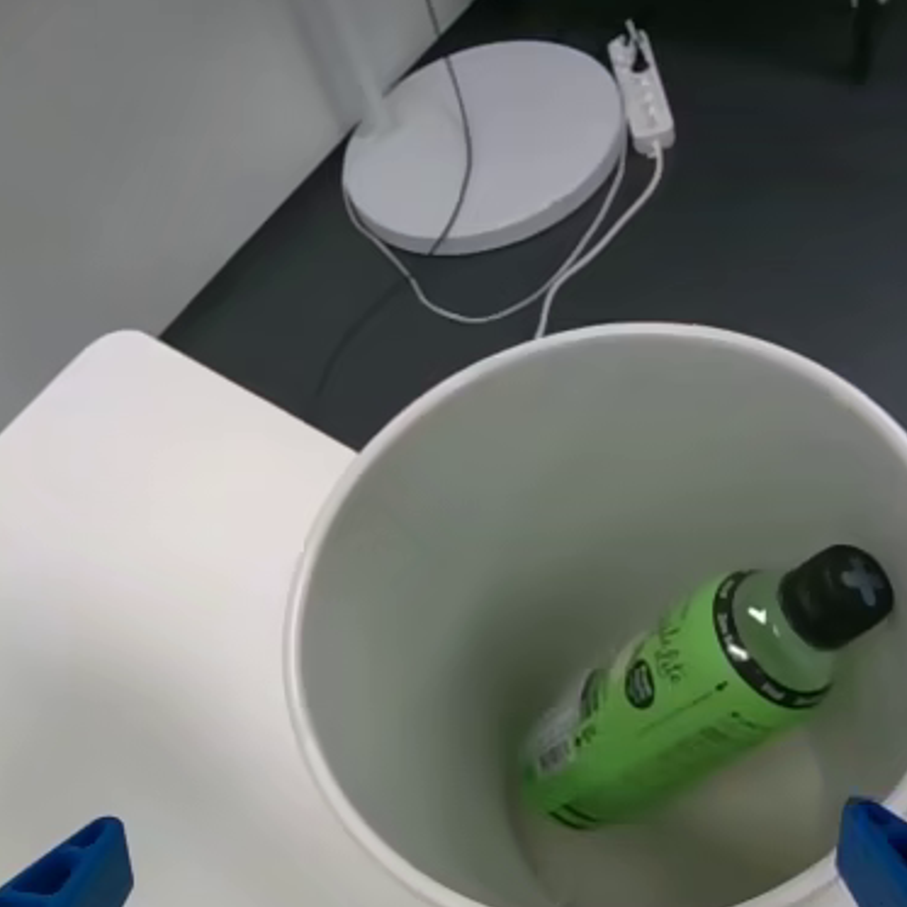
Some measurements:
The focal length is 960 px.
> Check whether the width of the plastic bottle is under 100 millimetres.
Yes
